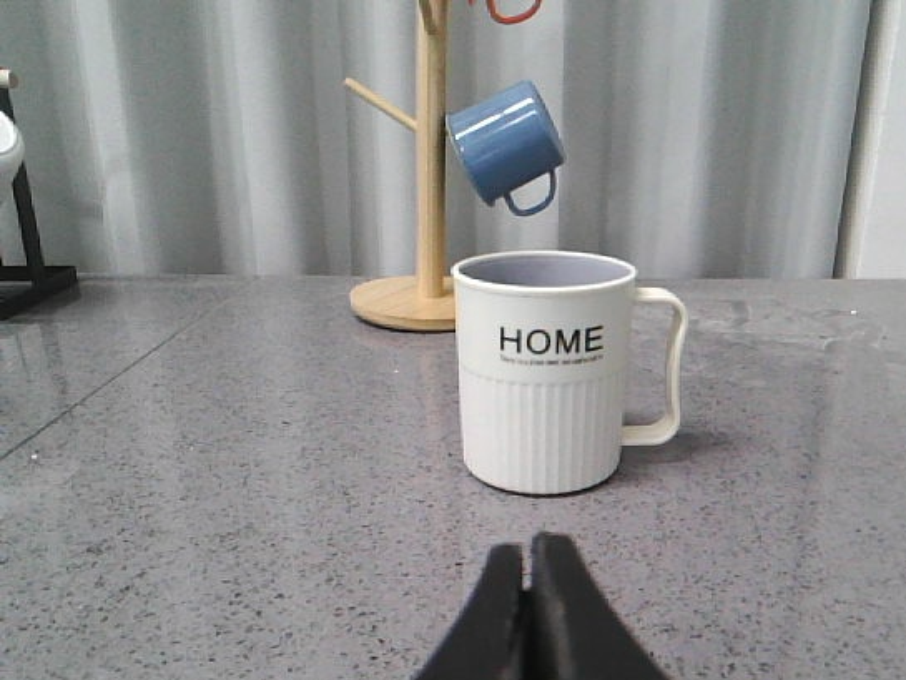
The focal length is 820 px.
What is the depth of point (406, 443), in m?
0.419
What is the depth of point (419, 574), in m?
0.306
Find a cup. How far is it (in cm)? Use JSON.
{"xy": [544, 316], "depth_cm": 33.1}
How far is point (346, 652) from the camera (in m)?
0.264
